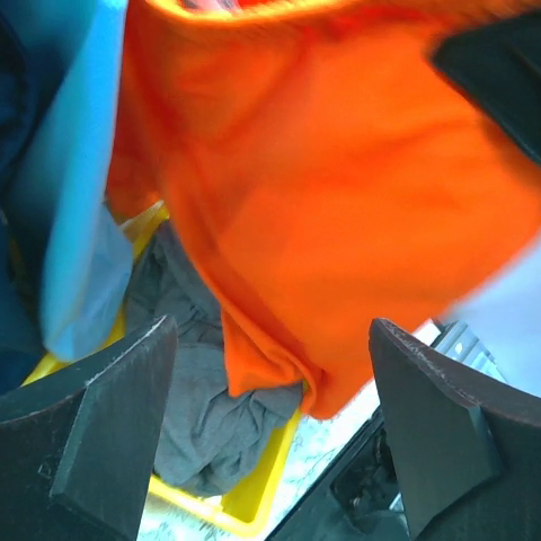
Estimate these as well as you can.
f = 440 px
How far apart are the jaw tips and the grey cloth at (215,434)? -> 11.9 inches
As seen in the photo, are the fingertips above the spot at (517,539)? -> Yes
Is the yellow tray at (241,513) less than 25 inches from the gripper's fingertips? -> Yes
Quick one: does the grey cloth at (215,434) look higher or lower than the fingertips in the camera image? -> Lower
